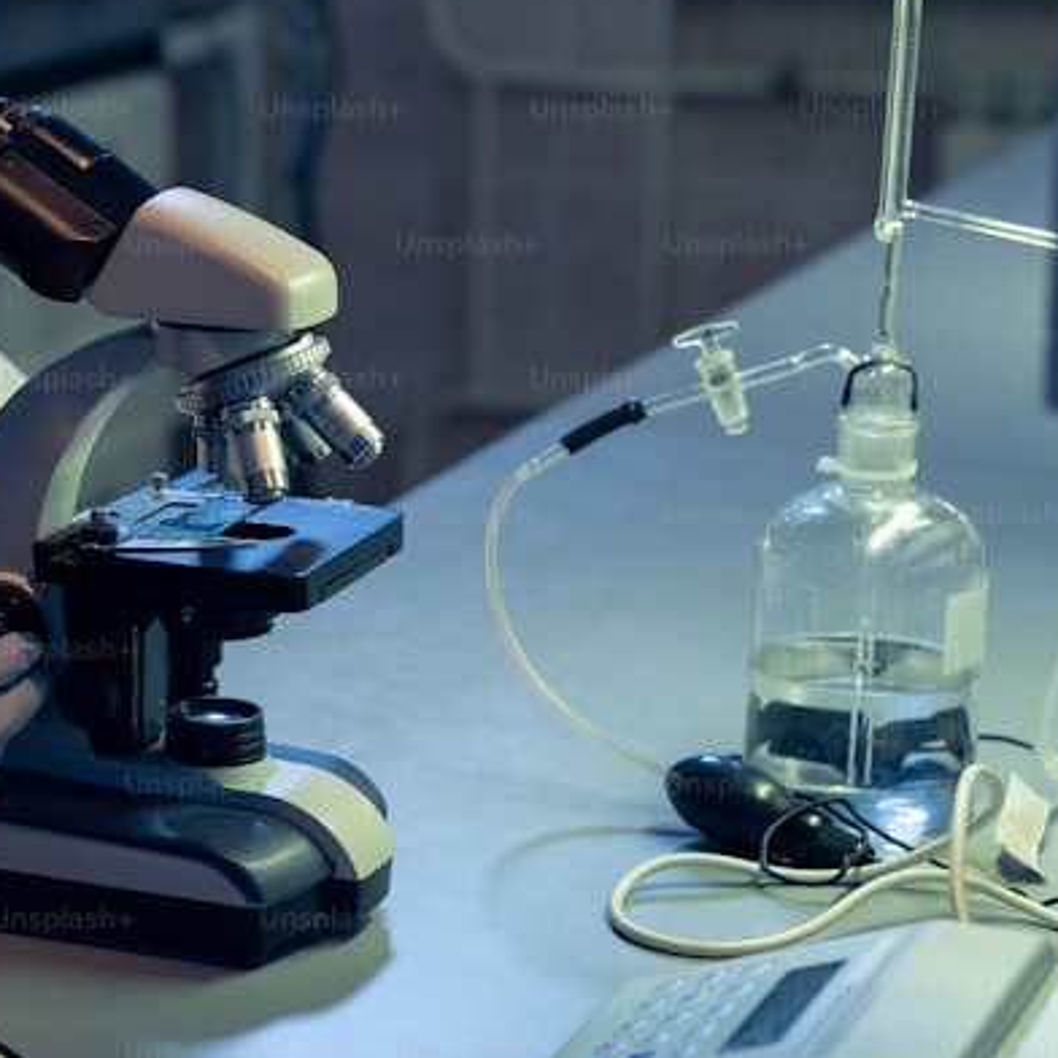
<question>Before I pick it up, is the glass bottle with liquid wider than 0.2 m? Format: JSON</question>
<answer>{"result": false}</answer>
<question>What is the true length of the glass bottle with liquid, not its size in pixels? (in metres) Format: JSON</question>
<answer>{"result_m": 0.21}</answer>
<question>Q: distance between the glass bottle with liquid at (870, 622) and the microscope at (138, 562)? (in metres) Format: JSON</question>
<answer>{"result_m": 0.38}</answer>
